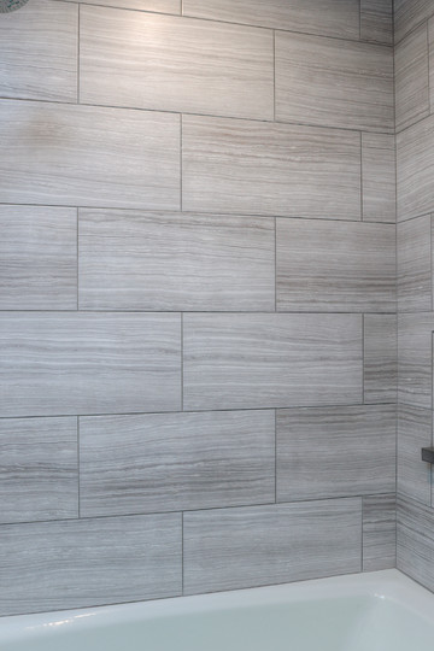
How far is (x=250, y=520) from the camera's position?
1.93m

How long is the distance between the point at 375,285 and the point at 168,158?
0.82 metres

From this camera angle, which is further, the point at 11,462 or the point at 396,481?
the point at 396,481

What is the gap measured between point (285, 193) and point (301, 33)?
54 centimetres

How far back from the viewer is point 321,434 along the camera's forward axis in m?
2.01

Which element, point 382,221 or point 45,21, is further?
point 382,221

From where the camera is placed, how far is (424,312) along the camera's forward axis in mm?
1974

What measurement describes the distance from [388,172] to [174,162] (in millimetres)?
772

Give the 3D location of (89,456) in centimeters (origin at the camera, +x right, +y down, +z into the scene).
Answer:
(-38, 39, 177)

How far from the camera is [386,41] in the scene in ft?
7.04

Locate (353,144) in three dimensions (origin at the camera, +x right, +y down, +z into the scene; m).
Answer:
(0.46, -0.61, 2.08)

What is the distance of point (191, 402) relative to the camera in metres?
1.87

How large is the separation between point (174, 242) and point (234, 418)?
59cm

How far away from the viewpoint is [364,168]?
2.10 meters

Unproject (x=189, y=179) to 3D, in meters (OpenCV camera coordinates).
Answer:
(-0.09, -0.46, 1.88)

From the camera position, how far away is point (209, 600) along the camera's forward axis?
1.84 metres

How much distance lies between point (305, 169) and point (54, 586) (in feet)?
4.99

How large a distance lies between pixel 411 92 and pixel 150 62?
2.87 feet

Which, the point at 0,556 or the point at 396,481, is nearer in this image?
the point at 0,556

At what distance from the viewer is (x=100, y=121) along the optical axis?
1.80 m

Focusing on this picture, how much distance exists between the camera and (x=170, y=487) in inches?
72.7
